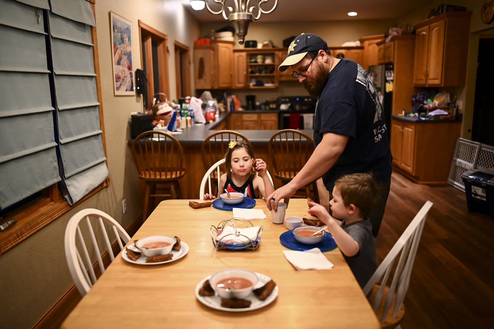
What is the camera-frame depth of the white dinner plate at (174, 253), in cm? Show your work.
Edges: (122, 258), (189, 248)
True span across the view ≈ 23.1 cm
Span in pixels = √((189 - 122)² + (258 - 248)²) = 68 px
Focal length ≈ 410 px
Depth = focal length × true span / span in pixels = 410 × 23.1 / 68 = 139.3 cm
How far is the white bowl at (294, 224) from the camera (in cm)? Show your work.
Edges: (284, 222), (302, 222)
True span across the view ≈ 7.6 cm
Span in pixels = 302 - 284 = 18 px
Depth = focal length × true span / span in pixels = 410 × 7.6 / 18 = 173.1 cm
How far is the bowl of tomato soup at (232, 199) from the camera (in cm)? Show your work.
Edges: (220, 196), (244, 196)
True span across the view ≈ 11.9 cm
Span in pixels = 244 - 220 = 24 px
Depth = focal length × true span / span in pixels = 410 × 11.9 / 24 = 203.3 cm
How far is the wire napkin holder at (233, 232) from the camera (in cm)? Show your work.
Edges: (210, 234), (261, 234)
True span across the view ≈ 19.0 cm
Span in pixels = 261 - 210 = 51 px
Depth = focal length × true span / span in pixels = 410 × 19.0 / 51 = 152.7 cm
